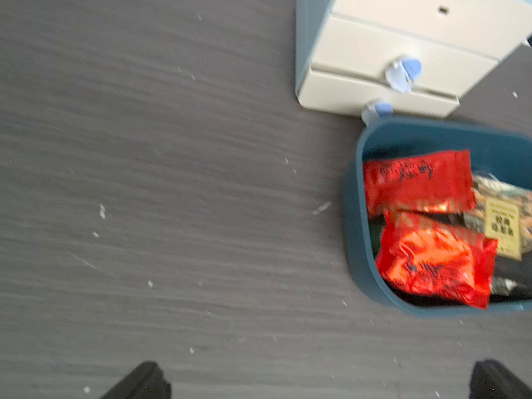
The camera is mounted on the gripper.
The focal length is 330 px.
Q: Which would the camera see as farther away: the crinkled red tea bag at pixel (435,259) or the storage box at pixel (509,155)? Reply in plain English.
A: Between the crinkled red tea bag at pixel (435,259) and the storage box at pixel (509,155), the one lying at greater depth is the storage box.
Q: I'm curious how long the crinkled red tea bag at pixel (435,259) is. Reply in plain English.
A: The object referred to as the crinkled red tea bag at pixel (435,259) is roughly 8.9 centimetres long.
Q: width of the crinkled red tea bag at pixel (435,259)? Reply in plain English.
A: The span of the crinkled red tea bag at pixel (435,259) from edge to edge is 5.5 centimetres.
